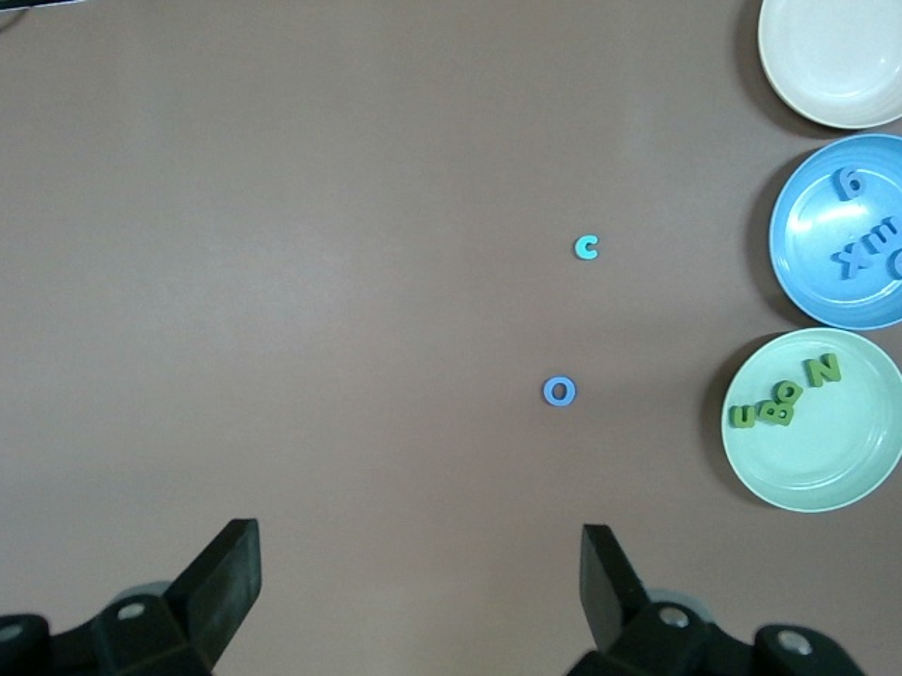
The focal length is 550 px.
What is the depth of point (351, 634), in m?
0.627
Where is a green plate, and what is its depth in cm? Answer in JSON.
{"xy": [819, 464], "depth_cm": 59.2}
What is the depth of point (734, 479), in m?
0.603
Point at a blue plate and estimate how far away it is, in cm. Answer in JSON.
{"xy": [837, 211], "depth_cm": 56.8}
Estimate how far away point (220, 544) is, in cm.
13.3
